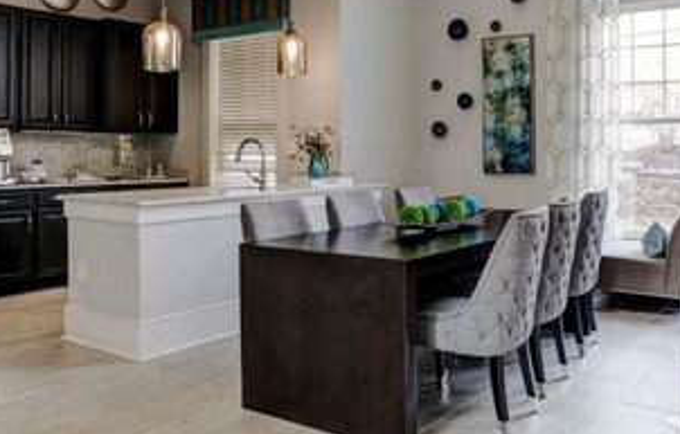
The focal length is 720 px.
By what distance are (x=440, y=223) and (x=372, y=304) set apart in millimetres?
1092

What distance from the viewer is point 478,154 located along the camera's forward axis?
653 cm

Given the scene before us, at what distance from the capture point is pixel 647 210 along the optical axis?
5.80 metres

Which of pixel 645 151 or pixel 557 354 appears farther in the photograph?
pixel 645 151

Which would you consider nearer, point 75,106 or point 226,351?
point 226,351

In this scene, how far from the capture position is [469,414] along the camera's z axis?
342cm

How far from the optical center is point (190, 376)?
4.12 metres

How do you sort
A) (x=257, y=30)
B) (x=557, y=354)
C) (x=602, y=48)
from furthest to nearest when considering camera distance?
(x=257, y=30) → (x=602, y=48) → (x=557, y=354)

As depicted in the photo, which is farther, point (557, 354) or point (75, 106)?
point (75, 106)

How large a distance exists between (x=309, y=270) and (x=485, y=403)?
112cm

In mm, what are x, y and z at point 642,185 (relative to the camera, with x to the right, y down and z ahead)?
(2532, -267, 5805)

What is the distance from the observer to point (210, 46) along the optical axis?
7.45m

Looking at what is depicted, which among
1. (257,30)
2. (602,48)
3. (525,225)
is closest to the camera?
(525,225)

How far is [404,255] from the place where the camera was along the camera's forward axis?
3.08 meters

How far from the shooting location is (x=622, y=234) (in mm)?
5916

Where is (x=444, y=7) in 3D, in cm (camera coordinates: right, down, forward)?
(101, -200, 665)

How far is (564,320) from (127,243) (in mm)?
2759

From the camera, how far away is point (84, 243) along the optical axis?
15.8ft

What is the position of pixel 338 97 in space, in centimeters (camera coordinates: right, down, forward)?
(0, -103, 609)

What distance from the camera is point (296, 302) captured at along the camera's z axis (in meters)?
3.32

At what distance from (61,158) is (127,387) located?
4.10 m

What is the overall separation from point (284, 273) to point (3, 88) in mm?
4420

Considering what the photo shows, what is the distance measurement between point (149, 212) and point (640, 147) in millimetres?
3927
